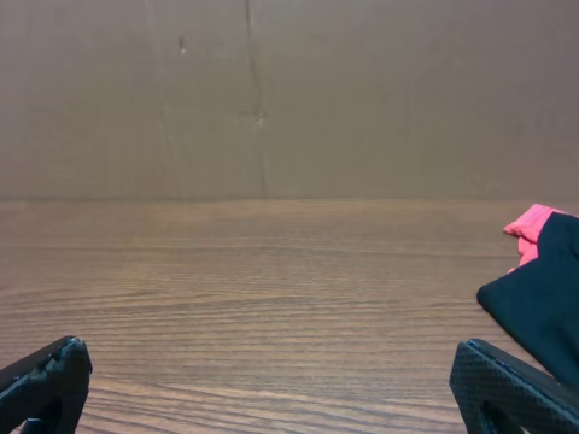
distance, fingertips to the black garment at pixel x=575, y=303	36.6 cm
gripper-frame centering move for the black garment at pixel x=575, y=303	right 26.7 cm / down 14.0 cm
